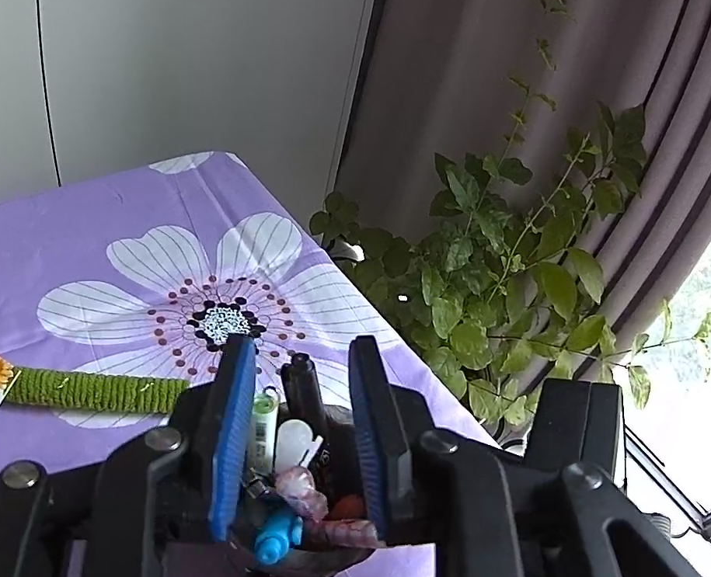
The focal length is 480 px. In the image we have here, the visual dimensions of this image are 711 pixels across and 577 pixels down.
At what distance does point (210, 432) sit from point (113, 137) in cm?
63.4

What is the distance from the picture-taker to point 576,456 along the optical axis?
0.119 meters

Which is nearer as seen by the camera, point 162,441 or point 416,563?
point 162,441

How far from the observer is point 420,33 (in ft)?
2.378

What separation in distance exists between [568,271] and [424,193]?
0.348m

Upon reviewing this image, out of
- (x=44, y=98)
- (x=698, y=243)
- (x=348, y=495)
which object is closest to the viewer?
(x=348, y=495)

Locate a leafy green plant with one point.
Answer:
[508,282]

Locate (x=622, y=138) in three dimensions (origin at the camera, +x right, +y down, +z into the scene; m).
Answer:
(0.363, -0.186, 0.545)

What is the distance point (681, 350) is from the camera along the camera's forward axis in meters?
0.963

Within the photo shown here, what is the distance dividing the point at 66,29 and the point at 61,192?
23.9 cm

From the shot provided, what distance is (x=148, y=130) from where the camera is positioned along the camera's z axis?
0.615 meters

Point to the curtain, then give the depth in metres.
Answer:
[656, 72], 0.489 metres

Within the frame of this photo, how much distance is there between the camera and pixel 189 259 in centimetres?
35.9

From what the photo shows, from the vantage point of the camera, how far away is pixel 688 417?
958mm

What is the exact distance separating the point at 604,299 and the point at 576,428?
2.020ft

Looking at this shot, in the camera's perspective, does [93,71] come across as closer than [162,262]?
No

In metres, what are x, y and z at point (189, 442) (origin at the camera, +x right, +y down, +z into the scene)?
(-0.030, 0.029, 0.081)

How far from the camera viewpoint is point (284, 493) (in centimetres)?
14.1

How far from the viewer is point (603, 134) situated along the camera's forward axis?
1.774 ft
